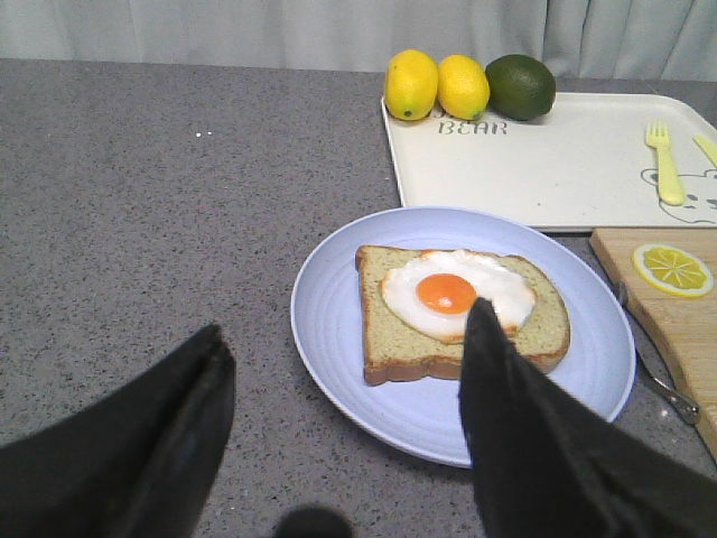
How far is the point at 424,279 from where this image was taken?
0.382 meters

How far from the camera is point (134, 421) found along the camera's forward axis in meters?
0.077

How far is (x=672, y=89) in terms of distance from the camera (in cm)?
75.3

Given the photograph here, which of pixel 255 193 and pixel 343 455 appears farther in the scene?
pixel 255 193

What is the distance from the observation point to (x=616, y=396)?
1.076 ft

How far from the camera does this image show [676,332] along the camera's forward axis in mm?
385

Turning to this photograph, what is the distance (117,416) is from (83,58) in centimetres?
75.6

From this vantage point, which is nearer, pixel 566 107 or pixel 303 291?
pixel 303 291

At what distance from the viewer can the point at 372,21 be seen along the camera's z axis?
702 millimetres

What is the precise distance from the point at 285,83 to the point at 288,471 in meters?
0.514

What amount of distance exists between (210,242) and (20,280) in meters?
0.138

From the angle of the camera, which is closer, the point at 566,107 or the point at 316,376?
the point at 316,376

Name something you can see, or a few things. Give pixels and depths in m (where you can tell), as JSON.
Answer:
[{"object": "yellow fork", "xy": [667, 164], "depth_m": 0.569}, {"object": "lime", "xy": [520, 86], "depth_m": 0.610}, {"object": "sandwich", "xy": [459, 308]}, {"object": "round pale blue plate", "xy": [336, 336], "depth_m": 0.374}, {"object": "white tray", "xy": [539, 168], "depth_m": 0.569}, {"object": "lemon slice", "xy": [671, 269], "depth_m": 0.430}]

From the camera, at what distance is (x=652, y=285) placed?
41.8cm

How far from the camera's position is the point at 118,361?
14.20 inches

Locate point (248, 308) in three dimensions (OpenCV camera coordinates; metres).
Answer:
(-0.082, 0.047, 0.403)

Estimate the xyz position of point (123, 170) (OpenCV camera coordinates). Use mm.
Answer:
(-226, -70, 531)

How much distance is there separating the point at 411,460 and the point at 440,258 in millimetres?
146
